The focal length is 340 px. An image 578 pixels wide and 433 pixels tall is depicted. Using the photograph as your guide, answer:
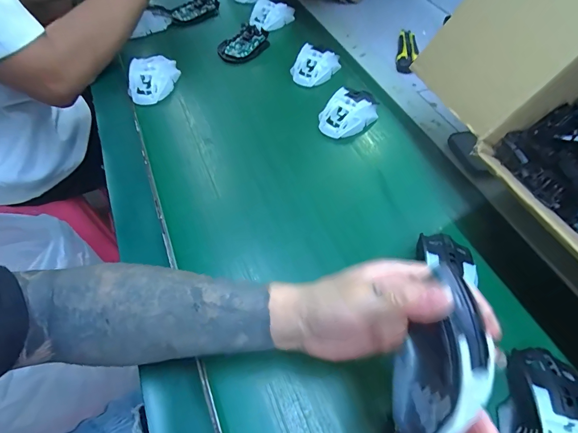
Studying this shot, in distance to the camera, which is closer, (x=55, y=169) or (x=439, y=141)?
(x=439, y=141)

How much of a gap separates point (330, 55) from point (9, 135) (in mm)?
592

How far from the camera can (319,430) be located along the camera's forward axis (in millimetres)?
294

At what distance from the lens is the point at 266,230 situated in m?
0.682

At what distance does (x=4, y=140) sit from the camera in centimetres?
61.4

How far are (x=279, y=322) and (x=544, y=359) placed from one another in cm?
26.3

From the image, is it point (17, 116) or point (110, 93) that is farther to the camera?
point (17, 116)

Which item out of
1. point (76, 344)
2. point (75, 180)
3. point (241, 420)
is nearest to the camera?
point (76, 344)

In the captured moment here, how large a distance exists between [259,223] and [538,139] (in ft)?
1.552

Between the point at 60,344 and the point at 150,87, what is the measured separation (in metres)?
0.400

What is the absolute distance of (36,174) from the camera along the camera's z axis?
0.652m

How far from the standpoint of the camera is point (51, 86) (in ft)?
1.733

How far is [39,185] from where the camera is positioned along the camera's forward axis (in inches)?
26.55

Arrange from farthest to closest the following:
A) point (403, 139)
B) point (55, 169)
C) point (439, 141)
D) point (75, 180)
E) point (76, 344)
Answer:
point (75, 180) → point (55, 169) → point (403, 139) → point (439, 141) → point (76, 344)

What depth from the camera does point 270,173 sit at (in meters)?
0.690

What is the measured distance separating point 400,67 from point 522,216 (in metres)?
0.340

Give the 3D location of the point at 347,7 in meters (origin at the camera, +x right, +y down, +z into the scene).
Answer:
(0.134, -0.477, 0.778)

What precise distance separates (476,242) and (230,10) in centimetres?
67.6

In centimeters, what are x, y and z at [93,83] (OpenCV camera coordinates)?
(-31.5, -21.5, 54.9)

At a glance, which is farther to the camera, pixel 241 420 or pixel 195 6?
pixel 195 6

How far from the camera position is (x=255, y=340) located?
10.79 inches

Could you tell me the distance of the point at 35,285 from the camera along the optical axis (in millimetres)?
276

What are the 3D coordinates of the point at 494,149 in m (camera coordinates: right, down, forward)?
(0.216, -0.071, 0.359)
